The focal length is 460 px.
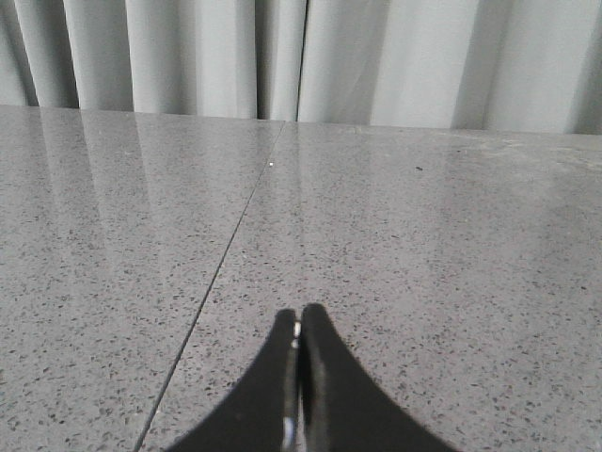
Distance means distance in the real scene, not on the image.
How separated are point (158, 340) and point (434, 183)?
12.86 inches

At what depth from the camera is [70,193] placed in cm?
41.3

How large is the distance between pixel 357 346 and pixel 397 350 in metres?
0.020

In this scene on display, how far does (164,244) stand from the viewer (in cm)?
33.4

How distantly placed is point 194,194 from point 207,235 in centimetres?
8.6

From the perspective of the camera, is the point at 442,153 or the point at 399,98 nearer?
the point at 442,153

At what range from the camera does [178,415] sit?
19.9cm

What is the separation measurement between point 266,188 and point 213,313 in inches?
7.74

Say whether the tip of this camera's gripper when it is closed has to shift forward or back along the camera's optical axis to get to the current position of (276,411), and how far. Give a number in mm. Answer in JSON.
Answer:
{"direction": "back", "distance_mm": 46}

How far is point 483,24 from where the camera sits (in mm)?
640

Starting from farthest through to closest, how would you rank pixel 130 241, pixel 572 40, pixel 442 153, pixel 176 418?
pixel 572 40 > pixel 442 153 > pixel 130 241 > pixel 176 418

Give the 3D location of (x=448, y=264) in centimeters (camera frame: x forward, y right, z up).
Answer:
(32.3, 10.4, -3.4)

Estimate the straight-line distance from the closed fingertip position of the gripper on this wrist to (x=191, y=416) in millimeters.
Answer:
110

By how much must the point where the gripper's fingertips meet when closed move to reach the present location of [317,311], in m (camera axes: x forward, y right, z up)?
(-0.006, 0.002, 0.009)

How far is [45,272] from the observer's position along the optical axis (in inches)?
11.63

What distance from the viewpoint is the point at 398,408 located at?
71 millimetres

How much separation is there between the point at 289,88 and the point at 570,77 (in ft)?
1.297

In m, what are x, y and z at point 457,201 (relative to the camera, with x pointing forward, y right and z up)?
(0.429, 0.147, 0.012)

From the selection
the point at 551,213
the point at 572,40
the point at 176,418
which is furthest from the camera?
the point at 572,40

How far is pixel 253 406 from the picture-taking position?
0.237 feet

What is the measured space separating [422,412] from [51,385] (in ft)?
0.547

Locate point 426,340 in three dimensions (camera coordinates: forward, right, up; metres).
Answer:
(0.248, 0.068, -0.067)

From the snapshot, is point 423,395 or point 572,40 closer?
point 423,395

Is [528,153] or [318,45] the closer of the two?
[528,153]

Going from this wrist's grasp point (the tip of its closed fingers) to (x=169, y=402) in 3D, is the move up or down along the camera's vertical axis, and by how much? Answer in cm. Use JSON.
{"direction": "down", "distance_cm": 5.0}

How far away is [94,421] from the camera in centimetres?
19.5

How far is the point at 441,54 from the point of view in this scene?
2.145 feet
